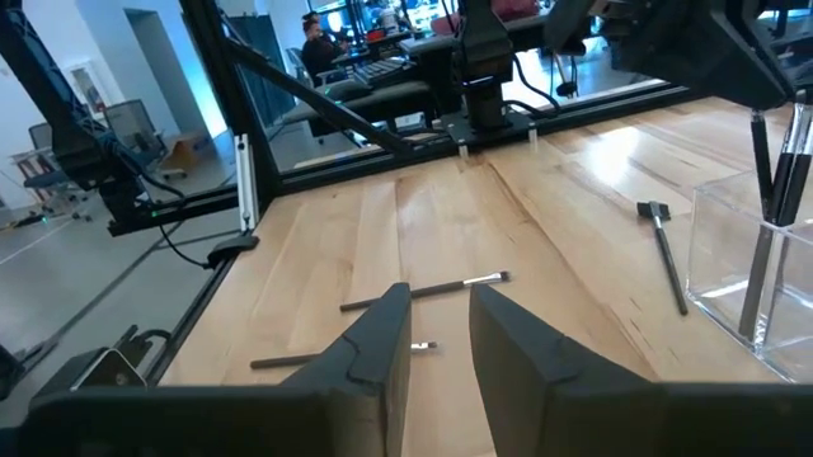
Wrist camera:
Would you say my fingertips are to the left of the dark-handled brush at <501, 277>? Reply YES or NO.
YES
What 3D move in camera directions (left/right, up/down, forward/back) takes the dark-handled brush at <501, 277> to the position of the handle at <658, 230>? (Unit: millimeters)
right 133 mm, up 38 mm, forward 5 mm
